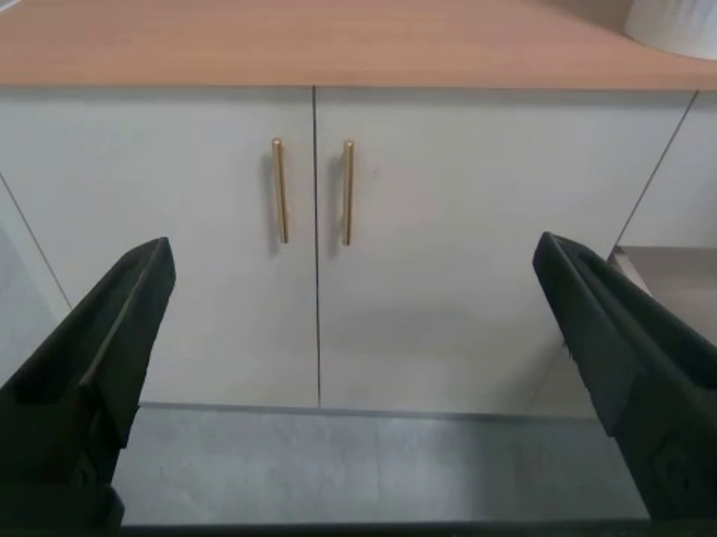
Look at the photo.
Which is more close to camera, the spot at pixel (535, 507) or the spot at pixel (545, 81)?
the spot at pixel (545, 81)
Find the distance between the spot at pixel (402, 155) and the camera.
603 millimeters
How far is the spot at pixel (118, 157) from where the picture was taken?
587 millimeters
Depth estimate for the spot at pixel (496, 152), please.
604 millimeters
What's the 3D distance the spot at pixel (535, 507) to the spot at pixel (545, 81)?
844 millimeters
